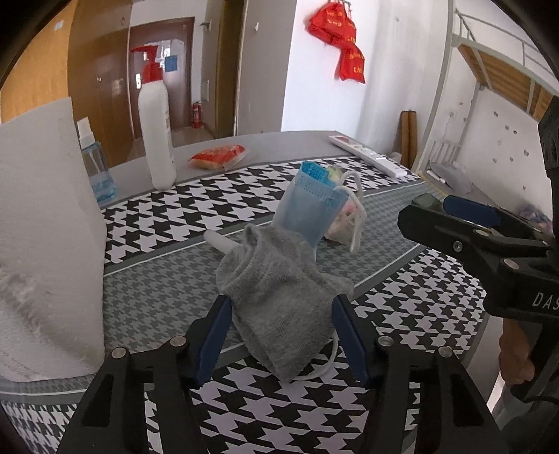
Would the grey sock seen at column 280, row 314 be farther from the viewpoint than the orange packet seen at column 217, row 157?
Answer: nope
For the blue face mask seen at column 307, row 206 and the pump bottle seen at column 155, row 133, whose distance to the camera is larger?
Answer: pump bottle
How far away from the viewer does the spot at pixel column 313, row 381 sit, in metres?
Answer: 0.117
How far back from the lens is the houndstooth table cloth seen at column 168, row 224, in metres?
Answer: 0.209
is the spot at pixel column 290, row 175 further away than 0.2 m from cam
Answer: yep
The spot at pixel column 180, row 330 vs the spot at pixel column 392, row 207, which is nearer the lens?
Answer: spot at pixel column 180, row 330
